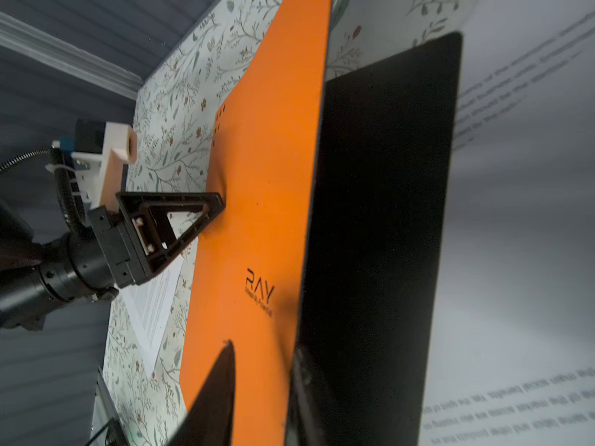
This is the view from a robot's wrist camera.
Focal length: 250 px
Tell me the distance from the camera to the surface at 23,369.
51.3cm.
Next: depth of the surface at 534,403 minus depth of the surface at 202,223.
-7.7cm.
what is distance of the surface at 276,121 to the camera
13.6cm.
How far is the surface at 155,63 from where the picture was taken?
58.5cm.
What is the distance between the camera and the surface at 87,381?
60.9cm.
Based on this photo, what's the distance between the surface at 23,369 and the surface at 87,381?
14.4cm.
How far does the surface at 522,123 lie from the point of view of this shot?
13.7cm.
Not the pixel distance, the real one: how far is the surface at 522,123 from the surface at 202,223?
20.6cm.
